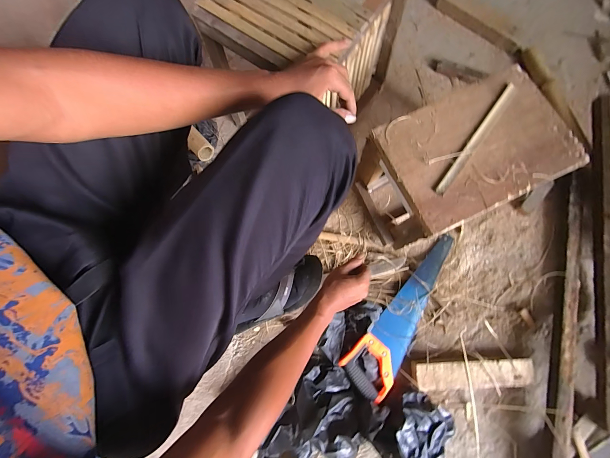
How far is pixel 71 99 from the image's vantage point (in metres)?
0.243

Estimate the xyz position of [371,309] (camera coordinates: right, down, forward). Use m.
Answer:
(0.149, 0.181, 0.620)

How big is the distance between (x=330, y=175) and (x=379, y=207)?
17.35 inches

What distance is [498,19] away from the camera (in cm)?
78.2

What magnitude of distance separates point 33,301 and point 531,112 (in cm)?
78.0

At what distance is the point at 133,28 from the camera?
0.338 metres

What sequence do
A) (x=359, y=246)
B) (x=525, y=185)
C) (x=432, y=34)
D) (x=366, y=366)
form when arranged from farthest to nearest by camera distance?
1. (x=432, y=34)
2. (x=359, y=246)
3. (x=366, y=366)
4. (x=525, y=185)

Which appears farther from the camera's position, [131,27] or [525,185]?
[525,185]

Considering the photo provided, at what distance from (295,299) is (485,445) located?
538mm

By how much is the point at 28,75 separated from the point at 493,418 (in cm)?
94.4

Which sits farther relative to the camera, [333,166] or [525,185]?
[525,185]

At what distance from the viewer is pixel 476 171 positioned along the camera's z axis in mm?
486

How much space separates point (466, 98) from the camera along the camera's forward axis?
508 millimetres

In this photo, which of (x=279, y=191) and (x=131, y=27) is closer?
(x=279, y=191)

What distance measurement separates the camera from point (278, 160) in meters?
0.265

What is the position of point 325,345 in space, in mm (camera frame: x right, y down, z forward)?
(48, 269, 635)

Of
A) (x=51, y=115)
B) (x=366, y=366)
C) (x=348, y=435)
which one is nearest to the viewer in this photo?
(x=51, y=115)

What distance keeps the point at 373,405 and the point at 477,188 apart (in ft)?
1.578

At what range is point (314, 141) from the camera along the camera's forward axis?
0.883 feet

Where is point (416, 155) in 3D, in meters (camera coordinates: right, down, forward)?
(0.203, -0.133, 0.498)

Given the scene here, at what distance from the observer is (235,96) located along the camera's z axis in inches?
13.46

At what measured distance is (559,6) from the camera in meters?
0.846

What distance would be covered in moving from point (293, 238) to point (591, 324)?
78.4 cm
